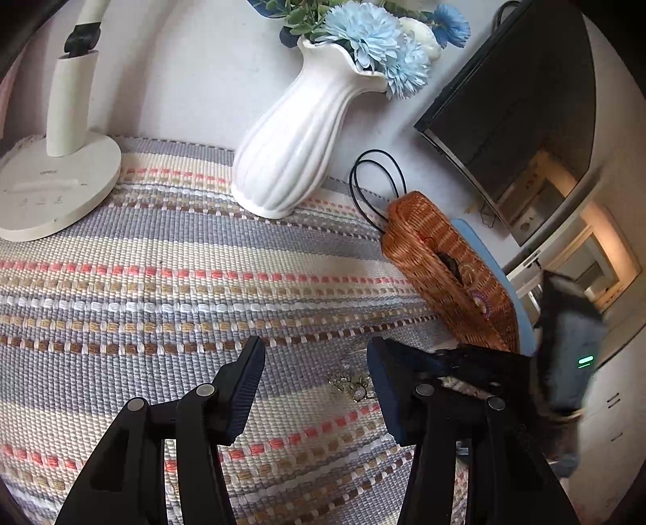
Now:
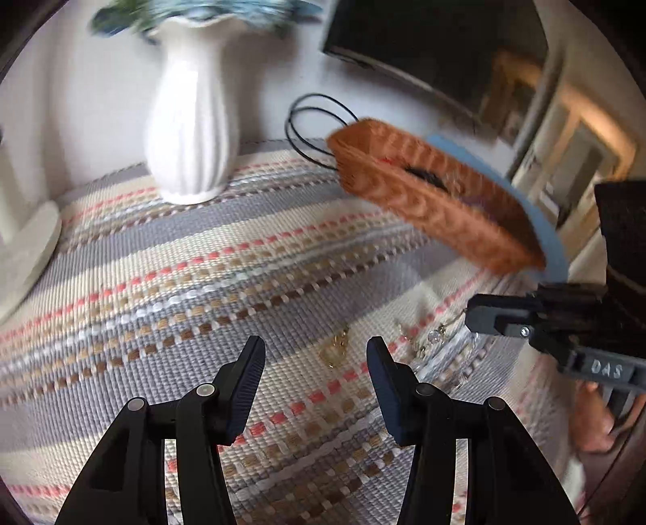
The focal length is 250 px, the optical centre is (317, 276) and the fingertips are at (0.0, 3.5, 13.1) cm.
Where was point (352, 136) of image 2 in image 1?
[405, 208]
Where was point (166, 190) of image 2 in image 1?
[242, 192]
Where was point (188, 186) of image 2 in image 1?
[268, 199]
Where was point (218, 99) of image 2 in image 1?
[333, 134]
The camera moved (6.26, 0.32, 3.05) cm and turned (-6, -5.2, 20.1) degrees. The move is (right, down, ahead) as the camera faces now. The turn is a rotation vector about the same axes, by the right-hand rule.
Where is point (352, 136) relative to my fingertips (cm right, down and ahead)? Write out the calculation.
Same point in image 1: (405, 208)
Lens distortion: noticeable, but triangulation still works here
Corrected for the turn = (405, 208) rotated by (6, 5.2, -20.1) degrees = (399, 144)
Shift in x = 399 - 352 = 47 px
Pixels from centre = 399 - 317 = 82 px
Depth = (focal length · move right - pixels from centre · move ahead) / shift = (250 · 6.26 - 82 · 3.05) / 47 = (1565 - 250.1) / 47 = 1314.9 / 47 = 28.0 cm
Right of the camera ≈ 4.4 cm
Down from the camera ≈ -17.8 cm
Offset = (right, down, depth) - fingertips = (4.4, -17.8, 28.0) - (0.0, 3.5, 13.1) = (4.4, -21.3, 14.9) cm
If I closed now, would that point be between the fingertips? no
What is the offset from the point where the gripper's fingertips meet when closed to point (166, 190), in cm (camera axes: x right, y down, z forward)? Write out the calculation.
Same point in image 1: (242, 192)
Lens distortion: too large to triangulate
Depth by eye ≈ 19.2 cm
Right of the camera ≈ -14.1 cm
Down from the camera ≈ -7.9 cm
Offset = (right, down, depth) - fingertips = (-14.1, -7.9, 19.2) - (0.0, 3.5, 13.1) = (-14.1, -11.4, 6.1) cm
If I closed now, would that point be between the fingertips? no
